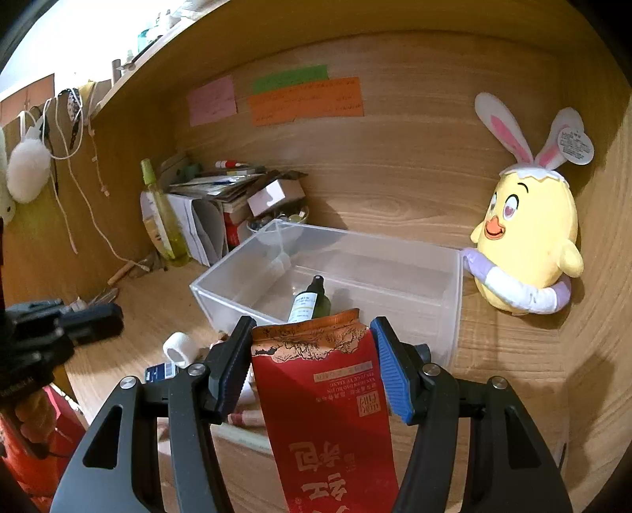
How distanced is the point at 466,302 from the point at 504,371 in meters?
0.110

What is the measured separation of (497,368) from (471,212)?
0.775ft

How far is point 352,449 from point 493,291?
0.205 m

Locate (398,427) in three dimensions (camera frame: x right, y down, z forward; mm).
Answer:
(74, 142, 164)

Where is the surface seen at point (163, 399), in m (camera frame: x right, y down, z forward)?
(-0.051, 0.047, 0.063)

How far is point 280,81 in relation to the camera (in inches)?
12.78

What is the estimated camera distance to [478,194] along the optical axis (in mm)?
295

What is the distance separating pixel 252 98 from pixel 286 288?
34.2cm

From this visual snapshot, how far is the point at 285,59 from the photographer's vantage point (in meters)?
0.296

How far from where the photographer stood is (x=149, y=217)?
0.403 m

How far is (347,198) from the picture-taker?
0.402 meters

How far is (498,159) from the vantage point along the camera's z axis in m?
0.249

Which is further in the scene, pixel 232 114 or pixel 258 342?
pixel 232 114

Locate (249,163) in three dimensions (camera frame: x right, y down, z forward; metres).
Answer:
(-0.124, -0.196, 0.445)

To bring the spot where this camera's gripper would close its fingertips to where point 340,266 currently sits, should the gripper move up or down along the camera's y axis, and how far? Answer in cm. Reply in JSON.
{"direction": "up", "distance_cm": 3.0}

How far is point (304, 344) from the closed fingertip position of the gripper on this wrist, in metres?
0.027

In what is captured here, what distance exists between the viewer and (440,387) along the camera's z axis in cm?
6.4

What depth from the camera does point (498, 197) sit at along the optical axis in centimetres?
21.4

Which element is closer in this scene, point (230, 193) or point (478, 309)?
point (478, 309)

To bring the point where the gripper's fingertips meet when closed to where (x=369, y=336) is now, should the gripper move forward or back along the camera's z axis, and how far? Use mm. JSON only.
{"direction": "back", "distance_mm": 25}

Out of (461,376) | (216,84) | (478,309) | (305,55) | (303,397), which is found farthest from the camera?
(216,84)

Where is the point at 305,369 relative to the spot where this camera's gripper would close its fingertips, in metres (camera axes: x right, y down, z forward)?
(-0.004, 0.009, -0.033)

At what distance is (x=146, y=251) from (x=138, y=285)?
0.422 ft

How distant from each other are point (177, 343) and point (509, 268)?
0.356 meters

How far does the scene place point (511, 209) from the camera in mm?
188

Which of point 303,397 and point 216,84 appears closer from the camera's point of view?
point 303,397

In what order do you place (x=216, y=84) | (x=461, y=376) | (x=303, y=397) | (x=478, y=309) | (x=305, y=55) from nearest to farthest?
(x=303, y=397), (x=461, y=376), (x=478, y=309), (x=305, y=55), (x=216, y=84)
